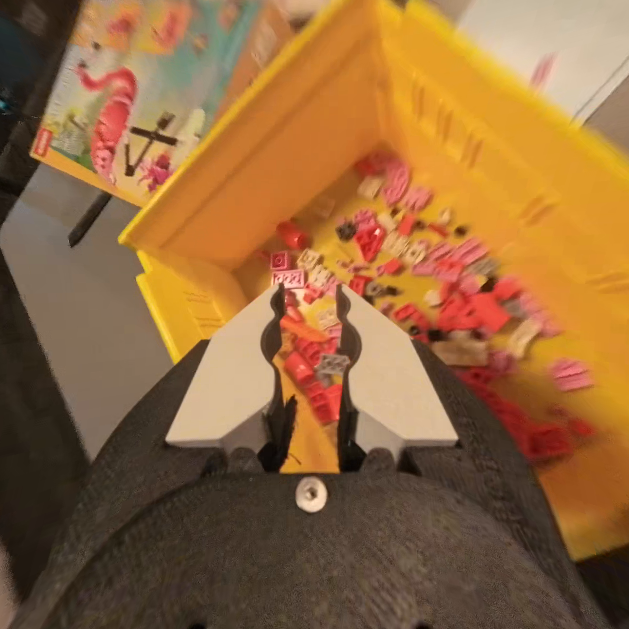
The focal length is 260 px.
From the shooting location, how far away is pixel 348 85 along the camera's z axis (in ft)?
0.56

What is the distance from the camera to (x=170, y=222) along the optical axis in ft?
0.62

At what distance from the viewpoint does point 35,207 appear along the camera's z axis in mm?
407

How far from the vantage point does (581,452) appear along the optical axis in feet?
0.53

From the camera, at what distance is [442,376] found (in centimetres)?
8.1

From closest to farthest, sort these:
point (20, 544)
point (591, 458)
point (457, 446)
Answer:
point (457, 446) → point (591, 458) → point (20, 544)

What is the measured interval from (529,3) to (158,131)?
0.30m

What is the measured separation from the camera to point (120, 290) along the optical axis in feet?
1.07

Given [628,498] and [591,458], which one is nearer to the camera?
[628,498]

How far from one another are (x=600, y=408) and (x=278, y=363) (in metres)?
0.22

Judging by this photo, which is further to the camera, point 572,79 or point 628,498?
point 572,79

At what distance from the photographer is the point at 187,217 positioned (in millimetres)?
193

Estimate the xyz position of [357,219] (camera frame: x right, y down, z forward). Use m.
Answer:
(0.036, -0.081, 0.223)

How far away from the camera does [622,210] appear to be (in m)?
0.10

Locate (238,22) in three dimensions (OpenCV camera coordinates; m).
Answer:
(-0.060, -0.231, 0.209)

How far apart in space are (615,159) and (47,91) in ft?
9.52

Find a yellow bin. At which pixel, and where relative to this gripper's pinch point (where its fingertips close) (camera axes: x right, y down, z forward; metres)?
[293, 143], offset (-0.015, -0.106, 0.034)

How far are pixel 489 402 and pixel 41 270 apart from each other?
0.58 m

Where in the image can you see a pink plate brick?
(287, 278)
